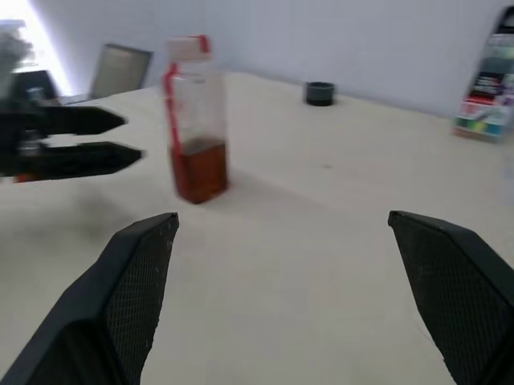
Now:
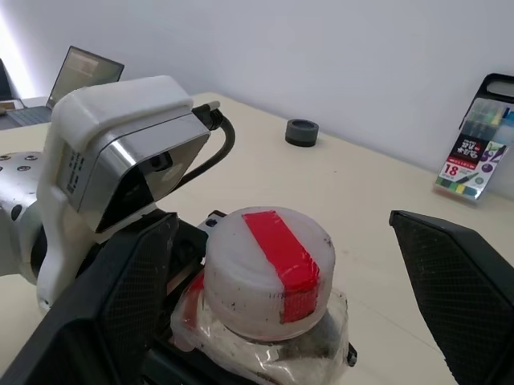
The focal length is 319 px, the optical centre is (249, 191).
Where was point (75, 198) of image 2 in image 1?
moved
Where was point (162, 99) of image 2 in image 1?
moved
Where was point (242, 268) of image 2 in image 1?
moved
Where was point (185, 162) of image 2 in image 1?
moved
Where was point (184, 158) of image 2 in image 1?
moved
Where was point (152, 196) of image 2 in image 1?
moved
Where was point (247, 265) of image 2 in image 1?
moved
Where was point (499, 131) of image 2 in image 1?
out of view
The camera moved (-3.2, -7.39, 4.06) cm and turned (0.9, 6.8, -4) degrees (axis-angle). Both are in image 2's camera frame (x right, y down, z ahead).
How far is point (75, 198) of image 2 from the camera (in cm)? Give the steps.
In image 1: it moved, so can't triangulate
Depth ≈ 10.7 cm
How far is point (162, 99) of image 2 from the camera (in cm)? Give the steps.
In image 1: it moved, so can't triangulate
Depth ≈ 10.7 cm
